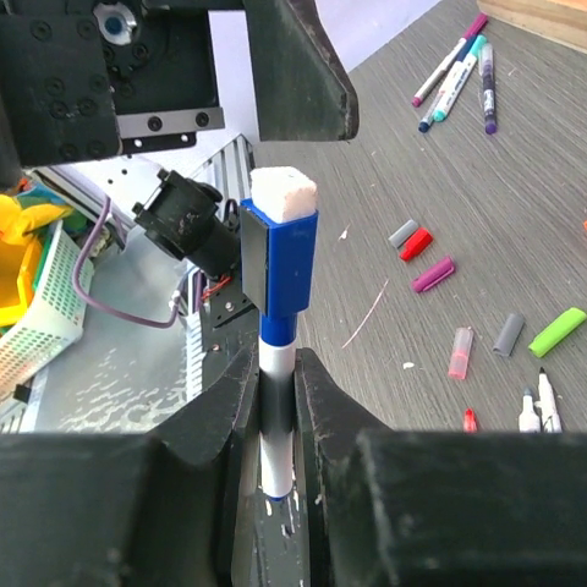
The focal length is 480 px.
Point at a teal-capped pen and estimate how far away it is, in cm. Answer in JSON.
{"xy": [444, 107], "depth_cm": 52.8}
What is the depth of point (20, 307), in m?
0.76
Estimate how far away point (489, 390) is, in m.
0.34
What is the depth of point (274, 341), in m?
0.11
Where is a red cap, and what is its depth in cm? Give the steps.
Location: (420, 241)
Opposite edges: (402, 258), (427, 233)
Size in the image = sqrt((427 - 402)^2 + (258 - 233)^2) = 35 px
True size ≈ 3.3 cm
Distance = focal length * true size / size in the image = 480 * 3.3 / 35 = 45.3 cm
